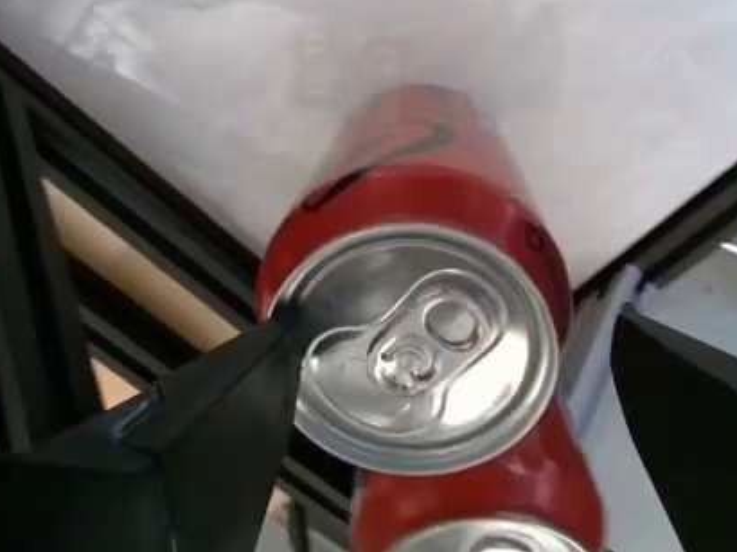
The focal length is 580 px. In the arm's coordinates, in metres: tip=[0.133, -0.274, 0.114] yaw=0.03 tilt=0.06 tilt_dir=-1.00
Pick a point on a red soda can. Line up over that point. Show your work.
Red soda can: pixel (417, 295)
Where the gripper would land: (440, 337)
Offset right in the picture: about -0.005 m
Offset up in the picture: about 0.009 m
Picture right, in the arm's axes = (cos(yaw), sin(yaw)) = (cos(0.03), sin(0.03)) = (1.000, 0.030)
Picture up, in the arm's axes = (-sin(yaw), cos(yaw)) = (-0.030, 1.000)
Move = offset right * picture right + offset up * picture up = -0.005 * (1.000, 0.030) + 0.009 * (-0.030, 1.000) = (-0.005, 0.009) m
Goal = tip + move = (0.133, -0.274) + (-0.005, 0.009) = (0.128, -0.265) m
Distance to move = sqrt((-0.005)^2 + 0.009^2) = 0.010 m
Lined up already (within 0.02 m)? 0.010 < 0.02, so yes
